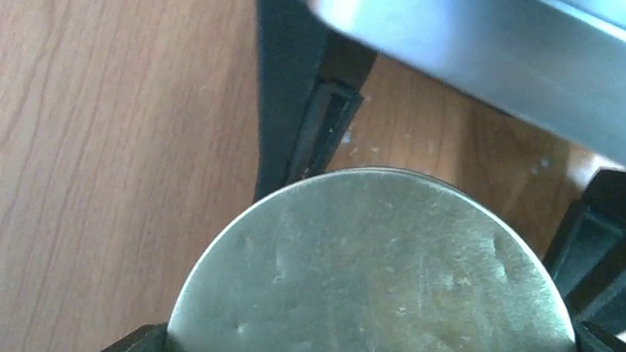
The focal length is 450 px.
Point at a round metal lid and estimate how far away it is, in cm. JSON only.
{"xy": [365, 320], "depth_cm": 8.9}
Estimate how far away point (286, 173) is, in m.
0.124
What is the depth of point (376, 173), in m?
0.093
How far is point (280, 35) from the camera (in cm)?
10.2
